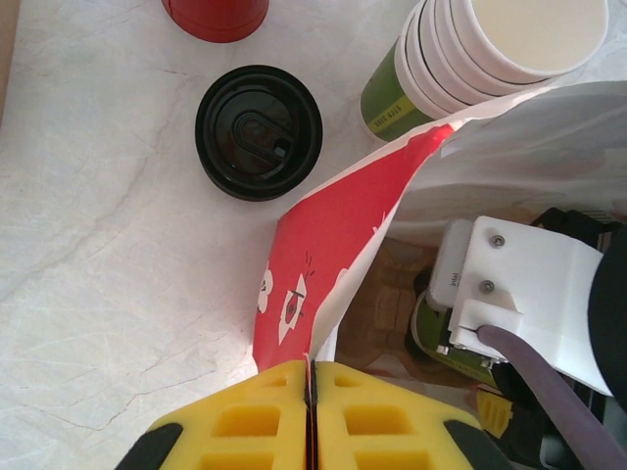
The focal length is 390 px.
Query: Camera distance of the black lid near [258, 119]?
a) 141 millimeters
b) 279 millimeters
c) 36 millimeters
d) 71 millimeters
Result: b)
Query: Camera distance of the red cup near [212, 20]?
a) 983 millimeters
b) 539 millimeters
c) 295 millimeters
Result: c)
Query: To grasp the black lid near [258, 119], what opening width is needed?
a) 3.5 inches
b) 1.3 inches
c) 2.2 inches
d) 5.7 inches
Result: a)
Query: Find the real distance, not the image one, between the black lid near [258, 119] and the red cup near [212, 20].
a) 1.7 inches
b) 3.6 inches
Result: b)
